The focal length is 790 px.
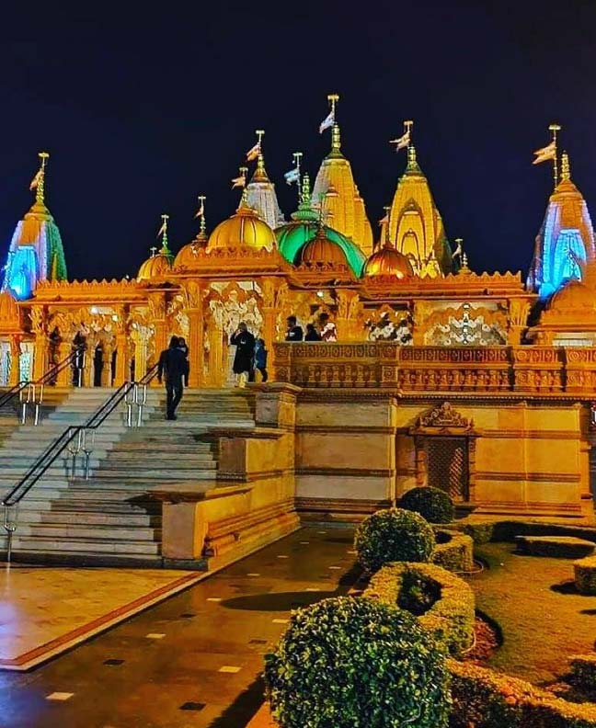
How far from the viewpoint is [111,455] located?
13.9 m

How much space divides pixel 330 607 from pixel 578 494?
13892 millimetres

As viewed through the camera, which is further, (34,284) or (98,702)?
(34,284)

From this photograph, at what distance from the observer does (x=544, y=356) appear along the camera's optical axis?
1683 cm

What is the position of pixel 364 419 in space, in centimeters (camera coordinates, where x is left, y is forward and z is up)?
(-137, 1634, -115)

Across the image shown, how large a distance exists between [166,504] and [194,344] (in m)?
11.7

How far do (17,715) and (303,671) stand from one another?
228 cm

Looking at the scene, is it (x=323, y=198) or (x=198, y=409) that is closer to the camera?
(x=198, y=409)

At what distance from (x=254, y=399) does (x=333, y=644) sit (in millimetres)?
12445

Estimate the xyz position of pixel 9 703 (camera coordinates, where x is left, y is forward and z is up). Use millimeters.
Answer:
(1877, 5168, -2212)

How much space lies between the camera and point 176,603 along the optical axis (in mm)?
8273

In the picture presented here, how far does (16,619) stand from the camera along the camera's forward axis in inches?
286

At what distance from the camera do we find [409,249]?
123ft

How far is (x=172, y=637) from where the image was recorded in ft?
22.6

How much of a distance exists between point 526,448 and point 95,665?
1241 cm

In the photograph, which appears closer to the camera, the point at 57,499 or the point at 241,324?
the point at 57,499

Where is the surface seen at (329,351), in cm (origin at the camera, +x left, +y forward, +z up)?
(-66, 1659, 26)

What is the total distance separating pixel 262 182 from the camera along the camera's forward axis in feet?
116

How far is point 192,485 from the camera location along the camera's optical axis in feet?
36.1

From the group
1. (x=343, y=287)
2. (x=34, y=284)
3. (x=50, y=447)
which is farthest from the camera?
(x=34, y=284)

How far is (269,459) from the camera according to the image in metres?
14.3

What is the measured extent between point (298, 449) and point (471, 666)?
11842mm

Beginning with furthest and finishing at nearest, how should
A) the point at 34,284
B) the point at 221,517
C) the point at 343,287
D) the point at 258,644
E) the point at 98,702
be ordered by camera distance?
the point at 34,284, the point at 343,287, the point at 221,517, the point at 258,644, the point at 98,702
